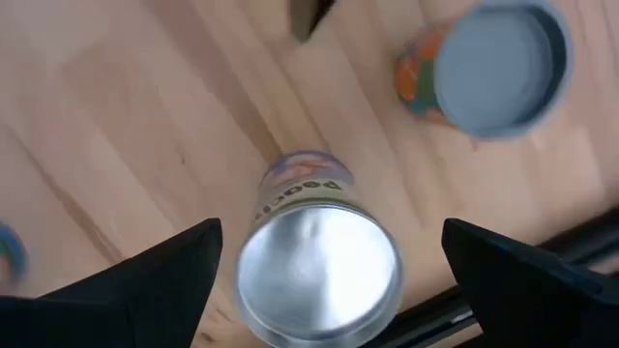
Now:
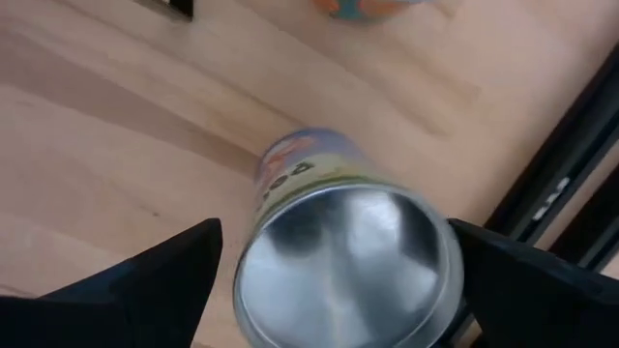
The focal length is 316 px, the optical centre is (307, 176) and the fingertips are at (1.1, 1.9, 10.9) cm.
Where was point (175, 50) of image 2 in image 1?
[280, 56]
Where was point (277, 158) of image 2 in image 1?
[306, 164]
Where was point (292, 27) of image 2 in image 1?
[369, 89]
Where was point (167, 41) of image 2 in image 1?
[279, 47]
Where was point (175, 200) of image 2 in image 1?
[205, 157]
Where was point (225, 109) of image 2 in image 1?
[283, 110]
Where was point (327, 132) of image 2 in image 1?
[344, 167]
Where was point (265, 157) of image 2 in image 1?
[291, 157]
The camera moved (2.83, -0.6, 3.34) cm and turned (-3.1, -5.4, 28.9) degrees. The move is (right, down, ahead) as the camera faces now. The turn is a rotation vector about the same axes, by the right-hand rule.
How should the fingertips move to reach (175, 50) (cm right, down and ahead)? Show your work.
Same point in image 1: (280, 56)
Lens distortion: small
Corrected for the turn = (280, 56) rotated by (3.1, 5.4, -28.9) degrees = (249, 59)
Disparity in x = 249 − 175 = 74 px
Pixels from centre = 249 − 307 = -58 px
Depth = (focal length × move right − pixels from centre × move ahead) / disparity = (316 × 2.83 − (-58) × 3.34) / 74 = (894.28 − (-193.72)) / 74 = 1088 / 74 = 14.7 cm
Right of the camera = (x − centre x) × depth / focal length = (175 − 307) × 14.7 / 316 = -6.1 cm
Down from the camera = (y − centre y) × depth / focal length = (50 − 176) × 14.7 / 316 = -5.9 cm
From the fingertips = (right, down, depth) − fingertips = (-6.1, -5.9, 14.7) − (1.1, 1.9, 10.9) = (-7.2, -7.8, 3.8) cm
If I closed now, would that point be between the fingertips? no
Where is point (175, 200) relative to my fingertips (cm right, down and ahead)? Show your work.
Same point in image 1: (205, 157)
Lens distortion: small
Corrected for the turn = (205, 157) rotated by (3.1, 5.4, -28.9) degrees = (235, 184)
Disparity in x = 235 − 175 = 60 px
Pixels from centre = 235 − 307 = -72 px
Depth = (focal length × move right − pixels from centre × move ahead) / disparity = (316 × 2.83 − (-72) × 3.34) / 60 = (894.28 − (-240.48)) / 60 = 1134.76 / 60 = 18.9 cm
Right of the camera = (x − centre x) × depth / focal length = (175 − 307) × 18.9 / 316 = -7.9 cm
Down from the camera = (y − centre y) × depth / focal length = (200 − 176) × 18.9 / 316 = 1.4 cm
From the fingertips = (right, down, depth) − fingertips = (-7.9, 1.4, 18.9) − (1.1, 1.9, 10.9) = (-9.0, -0.5, 8.0) cm
If I closed now, would that point be between the fingertips? no
